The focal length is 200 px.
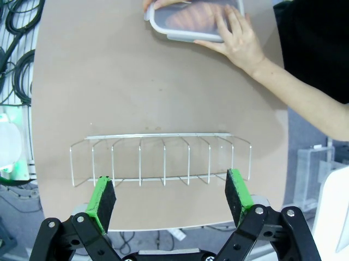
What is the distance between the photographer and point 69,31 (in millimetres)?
356

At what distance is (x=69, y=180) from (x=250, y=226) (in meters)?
0.395

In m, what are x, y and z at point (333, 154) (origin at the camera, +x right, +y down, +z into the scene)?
(1.472, 0.188, 1.404)

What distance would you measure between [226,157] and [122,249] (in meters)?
1.316

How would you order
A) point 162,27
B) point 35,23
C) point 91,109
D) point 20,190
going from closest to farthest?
point 162,27, point 91,109, point 35,23, point 20,190

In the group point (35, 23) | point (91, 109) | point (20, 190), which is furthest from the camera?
point (20, 190)

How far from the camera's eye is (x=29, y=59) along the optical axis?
1.559 feet

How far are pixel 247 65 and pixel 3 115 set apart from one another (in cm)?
67.6

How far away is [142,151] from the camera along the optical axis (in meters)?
0.390

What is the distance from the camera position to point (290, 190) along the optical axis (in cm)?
145.3

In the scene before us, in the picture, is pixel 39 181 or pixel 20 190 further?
pixel 20 190

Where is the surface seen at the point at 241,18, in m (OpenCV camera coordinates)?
(0.132, -0.228, 0.327)

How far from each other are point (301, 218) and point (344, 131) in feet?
1.167

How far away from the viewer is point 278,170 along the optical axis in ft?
1.428

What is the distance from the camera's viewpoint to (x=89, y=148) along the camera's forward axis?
1.237 feet

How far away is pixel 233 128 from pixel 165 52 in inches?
8.46

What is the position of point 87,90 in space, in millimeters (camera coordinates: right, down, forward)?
(-177, -91, 371)

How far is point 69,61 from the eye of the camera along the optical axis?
36.2 centimetres

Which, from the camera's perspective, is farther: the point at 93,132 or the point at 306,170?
the point at 306,170

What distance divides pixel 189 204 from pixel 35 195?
1306 mm

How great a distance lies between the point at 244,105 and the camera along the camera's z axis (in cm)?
41.4

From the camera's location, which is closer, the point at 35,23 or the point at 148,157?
the point at 148,157

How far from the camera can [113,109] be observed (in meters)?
0.380
